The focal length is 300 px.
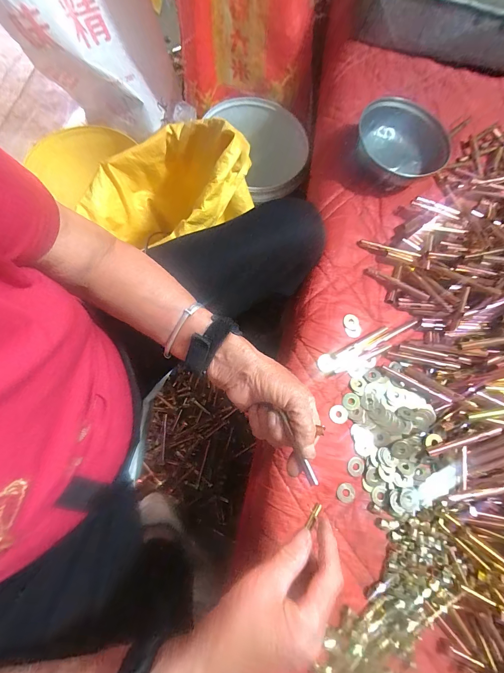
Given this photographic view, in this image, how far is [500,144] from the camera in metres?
0.511

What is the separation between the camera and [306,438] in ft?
0.913

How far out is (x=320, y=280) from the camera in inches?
16.53

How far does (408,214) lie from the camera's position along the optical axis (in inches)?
18.00

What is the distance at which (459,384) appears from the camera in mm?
391

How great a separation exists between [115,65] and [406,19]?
65.2cm

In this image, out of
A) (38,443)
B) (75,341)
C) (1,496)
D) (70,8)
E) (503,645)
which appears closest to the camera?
(1,496)

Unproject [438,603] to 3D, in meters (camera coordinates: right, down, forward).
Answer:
(0.205, 0.294, 0.329)

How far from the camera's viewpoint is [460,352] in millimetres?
387

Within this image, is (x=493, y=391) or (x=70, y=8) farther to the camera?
(x=70, y=8)

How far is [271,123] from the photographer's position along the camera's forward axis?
0.789 meters

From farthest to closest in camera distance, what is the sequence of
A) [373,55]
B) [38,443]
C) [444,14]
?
[373,55]
[444,14]
[38,443]

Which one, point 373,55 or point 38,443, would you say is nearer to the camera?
point 38,443

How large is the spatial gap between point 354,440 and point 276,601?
19.6cm

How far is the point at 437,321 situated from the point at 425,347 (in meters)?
0.045

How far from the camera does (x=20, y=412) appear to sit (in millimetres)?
217

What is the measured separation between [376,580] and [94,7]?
1.186 m

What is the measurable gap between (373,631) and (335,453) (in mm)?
177

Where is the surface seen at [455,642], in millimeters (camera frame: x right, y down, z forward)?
(222, 333, 325)

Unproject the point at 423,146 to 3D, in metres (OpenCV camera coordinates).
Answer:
(0.273, -0.302, 0.477)

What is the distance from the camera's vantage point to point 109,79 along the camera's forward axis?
0.726 meters

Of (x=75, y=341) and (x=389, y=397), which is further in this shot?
(x=389, y=397)

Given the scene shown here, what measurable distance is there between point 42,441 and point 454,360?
461mm
